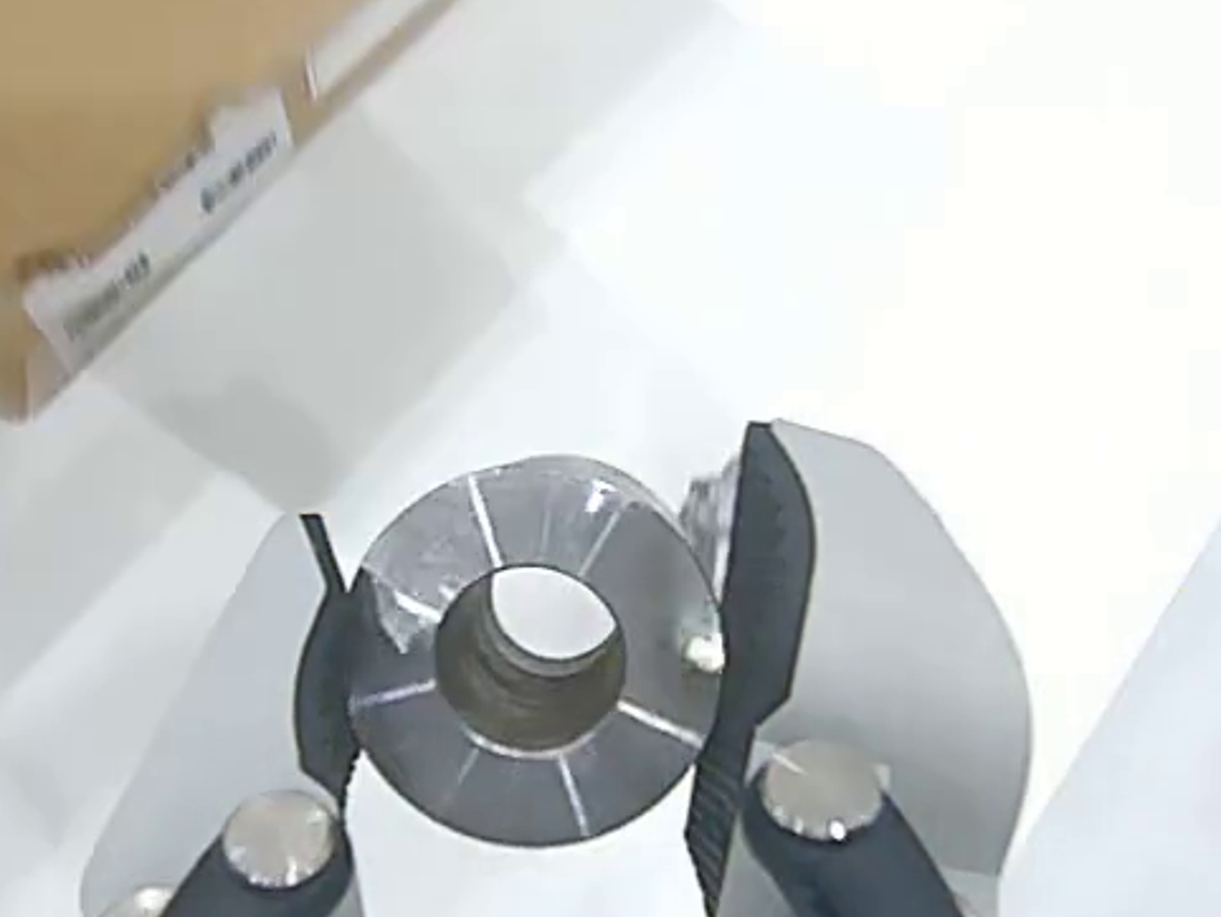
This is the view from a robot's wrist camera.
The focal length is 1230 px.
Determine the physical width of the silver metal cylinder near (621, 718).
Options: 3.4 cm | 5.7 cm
3.4 cm
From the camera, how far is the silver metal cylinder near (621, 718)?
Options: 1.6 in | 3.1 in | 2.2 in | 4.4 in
4.4 in
